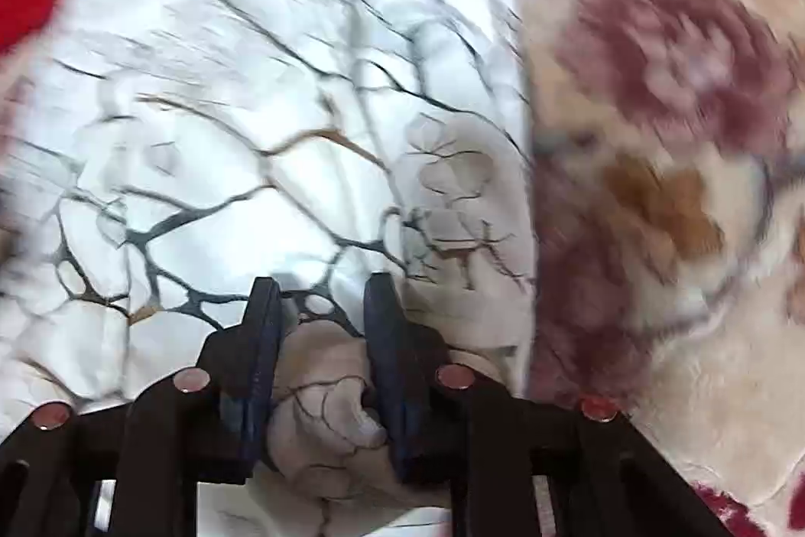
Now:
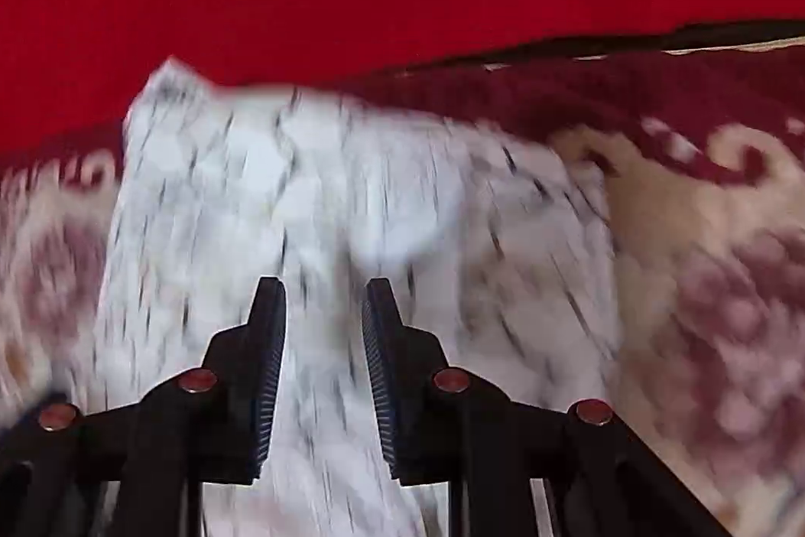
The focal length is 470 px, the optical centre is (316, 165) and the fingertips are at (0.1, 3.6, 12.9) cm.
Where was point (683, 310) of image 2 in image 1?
[585, 9]
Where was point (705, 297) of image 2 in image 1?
[605, 5]
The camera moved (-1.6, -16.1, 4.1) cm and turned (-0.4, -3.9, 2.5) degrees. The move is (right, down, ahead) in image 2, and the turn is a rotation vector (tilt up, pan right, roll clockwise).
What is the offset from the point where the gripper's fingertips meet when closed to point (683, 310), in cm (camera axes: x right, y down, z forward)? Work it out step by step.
Same point in image 1: (585, 9)
Lens distortion: too large to triangulate
Estimated depth ≈ 16.4 cm
Right of the camera ≈ 17.4 cm
Down from the camera ≈ 6.9 cm
Offset = (right, down, depth) - fingertips = (17.4, 6.9, 16.4) - (0.1, 3.6, 12.9) = (17.3, 3.3, 3.5) cm
Between the fingers? no
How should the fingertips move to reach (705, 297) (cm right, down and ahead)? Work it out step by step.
Same point in image 1: (605, 5)
Lens distortion: too large to triangulate
Estimated depth ≈ 16.0 cm
Right of the camera ≈ 18.6 cm
Down from the camera ≈ 6.3 cm
Offset = (right, down, depth) - fingertips = (18.6, 6.3, 16.0) - (0.1, 3.6, 12.9) = (18.5, 2.7, 3.1) cm
Between the fingers? no
